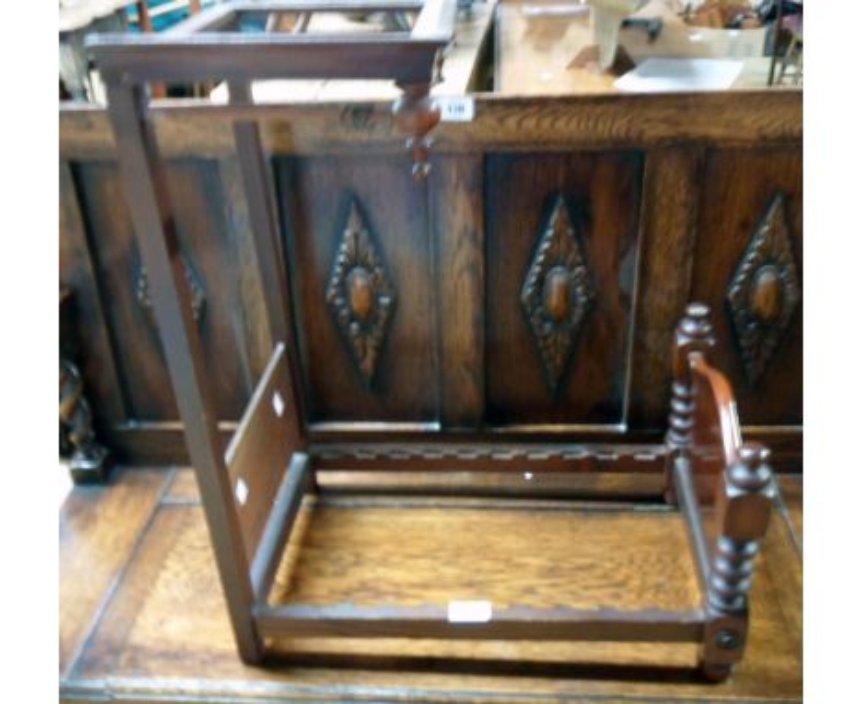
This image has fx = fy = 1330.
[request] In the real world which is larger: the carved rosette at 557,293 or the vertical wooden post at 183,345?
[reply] vertical wooden post
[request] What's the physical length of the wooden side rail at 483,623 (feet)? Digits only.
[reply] 1.5
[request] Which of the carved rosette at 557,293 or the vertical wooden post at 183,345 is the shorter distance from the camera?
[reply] vertical wooden post
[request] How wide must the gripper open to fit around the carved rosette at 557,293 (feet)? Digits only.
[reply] 0.3
